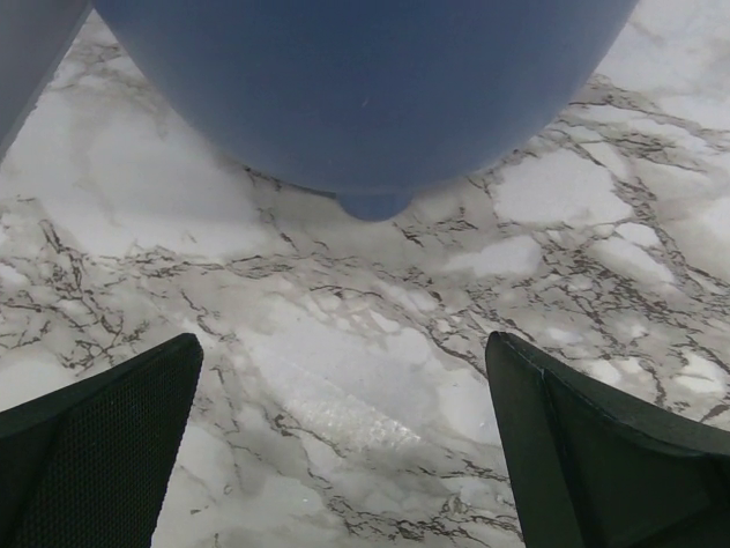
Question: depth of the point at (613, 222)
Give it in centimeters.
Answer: Roughly 21.6 cm.

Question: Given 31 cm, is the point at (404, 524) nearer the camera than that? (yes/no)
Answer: Yes.

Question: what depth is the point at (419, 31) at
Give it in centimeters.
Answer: I'd estimate 11.9 cm.

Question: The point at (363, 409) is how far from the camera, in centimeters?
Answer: Estimated at 19.3 cm.

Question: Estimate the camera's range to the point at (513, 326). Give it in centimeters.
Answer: 20.1 cm from the camera.

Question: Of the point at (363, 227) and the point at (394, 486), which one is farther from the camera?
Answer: Probably the point at (363, 227).

